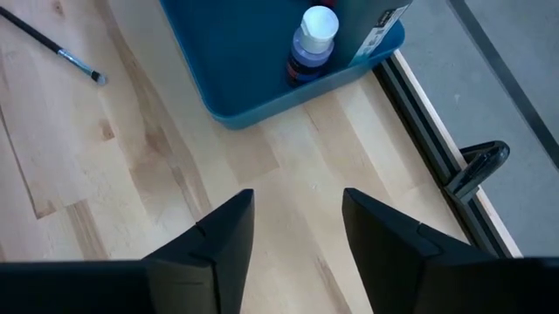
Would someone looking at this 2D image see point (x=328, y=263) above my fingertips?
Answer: No.
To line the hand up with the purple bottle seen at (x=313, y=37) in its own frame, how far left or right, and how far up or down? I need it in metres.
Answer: In the gripper's own frame, pointing the fingers straight at the purple bottle seen at (x=313, y=37) calls for a shift of 0.015 m to the right and 0.063 m up.
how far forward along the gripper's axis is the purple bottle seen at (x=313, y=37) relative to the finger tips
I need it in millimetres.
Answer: 125 mm in the pointing direction.
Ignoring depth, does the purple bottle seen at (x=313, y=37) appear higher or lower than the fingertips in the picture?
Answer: The purple bottle seen at (x=313, y=37) is higher in the picture.
